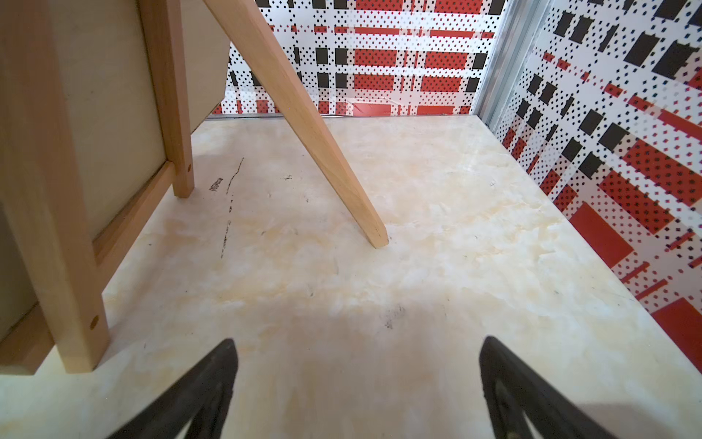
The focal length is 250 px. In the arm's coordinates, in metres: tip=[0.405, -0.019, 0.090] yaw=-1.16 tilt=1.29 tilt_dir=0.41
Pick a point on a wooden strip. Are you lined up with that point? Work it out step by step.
Wooden strip: at (113, 243)
Where the gripper would land if lowered straight down: (351, 408)
Error right in the image: about -0.154 m
Error up in the image: about 0.065 m
Image right, in the arm's axes = (cos(yaw), sin(yaw)) = (cos(-1.16), sin(-1.16)) = (0.399, -0.917)
Image up, in the arm's axes = (-sin(yaw), cos(yaw)) = (0.917, 0.399)
Move = error right * image right + error up * image up = -0.154 * (0.399, -0.917) + 0.065 * (0.917, 0.399) = (-0.002, 0.167) m
Target = tip + move = (0.405, -0.019) + (-0.002, 0.167) = (0.403, 0.148) m
Distance to move = sqrt((-0.002)^2 + 0.167^2) = 0.167 m
Lined up (within 0.02 m)? 0.167 >= 0.02, so no
